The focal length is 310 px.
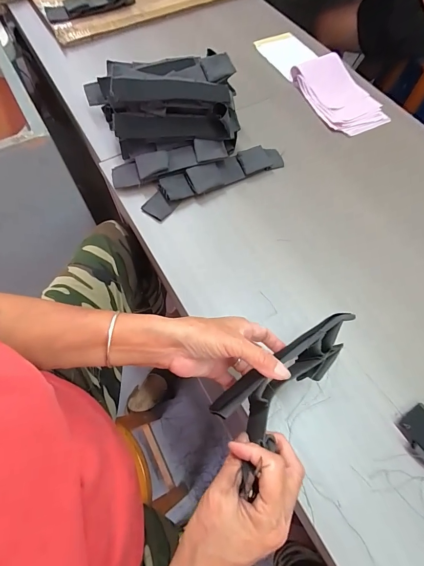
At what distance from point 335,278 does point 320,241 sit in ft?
0.21

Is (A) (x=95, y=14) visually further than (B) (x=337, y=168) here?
Yes

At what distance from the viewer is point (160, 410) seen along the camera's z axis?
1.08m

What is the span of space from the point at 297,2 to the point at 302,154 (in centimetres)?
85.0

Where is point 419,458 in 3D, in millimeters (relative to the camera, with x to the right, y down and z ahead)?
(236, 199, 351)

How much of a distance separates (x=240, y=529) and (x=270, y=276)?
31.7 cm

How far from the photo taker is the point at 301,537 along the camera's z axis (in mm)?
613

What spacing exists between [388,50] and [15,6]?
1140 millimetres

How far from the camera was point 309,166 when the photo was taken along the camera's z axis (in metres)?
0.54

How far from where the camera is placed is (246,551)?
0.22 meters

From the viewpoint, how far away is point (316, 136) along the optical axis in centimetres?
57.5

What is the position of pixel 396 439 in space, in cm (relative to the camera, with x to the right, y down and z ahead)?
(22.1, 18.7, 37.0)

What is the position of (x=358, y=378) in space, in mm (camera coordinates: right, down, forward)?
(191, 124, 405)

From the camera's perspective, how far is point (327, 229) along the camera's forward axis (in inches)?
18.93

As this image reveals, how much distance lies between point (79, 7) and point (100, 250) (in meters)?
0.63

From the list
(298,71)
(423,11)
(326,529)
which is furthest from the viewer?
(423,11)

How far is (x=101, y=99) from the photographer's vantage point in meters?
0.59

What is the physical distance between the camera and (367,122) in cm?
60.6

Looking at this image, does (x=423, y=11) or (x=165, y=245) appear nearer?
(x=165, y=245)

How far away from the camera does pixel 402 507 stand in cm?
34.3

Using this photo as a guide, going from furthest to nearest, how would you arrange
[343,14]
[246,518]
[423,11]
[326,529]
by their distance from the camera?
[343,14], [423,11], [326,529], [246,518]

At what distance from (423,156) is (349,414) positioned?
43.7 centimetres

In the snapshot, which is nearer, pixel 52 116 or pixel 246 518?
pixel 246 518
